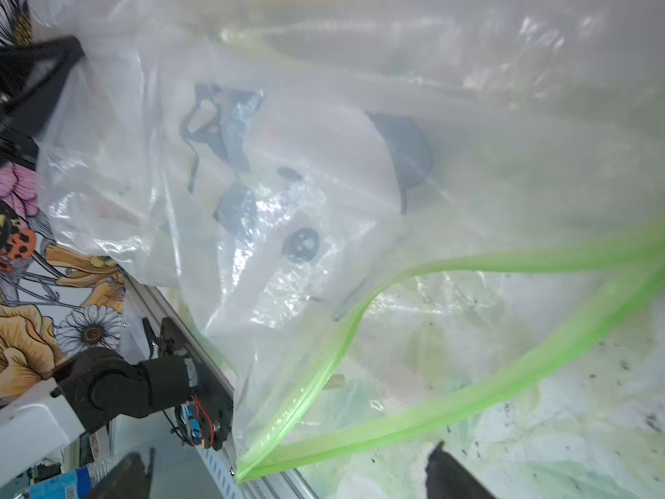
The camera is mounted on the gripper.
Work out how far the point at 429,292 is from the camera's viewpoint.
~21.4 cm
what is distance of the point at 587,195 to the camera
~16.9 cm
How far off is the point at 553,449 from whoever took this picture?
~17.4 cm
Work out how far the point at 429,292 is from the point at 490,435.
~8.0 cm
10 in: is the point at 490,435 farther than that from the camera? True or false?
false
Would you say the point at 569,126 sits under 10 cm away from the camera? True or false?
false
